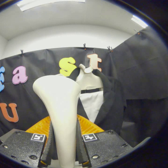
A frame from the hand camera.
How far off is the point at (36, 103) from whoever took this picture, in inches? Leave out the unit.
19.7
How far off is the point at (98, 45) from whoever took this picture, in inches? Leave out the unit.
34.0
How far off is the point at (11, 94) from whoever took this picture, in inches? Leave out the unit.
17.3
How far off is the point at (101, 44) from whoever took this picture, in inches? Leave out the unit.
34.8
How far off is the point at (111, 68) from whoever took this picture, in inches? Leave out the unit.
34.8
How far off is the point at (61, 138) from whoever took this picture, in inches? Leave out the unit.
3.1
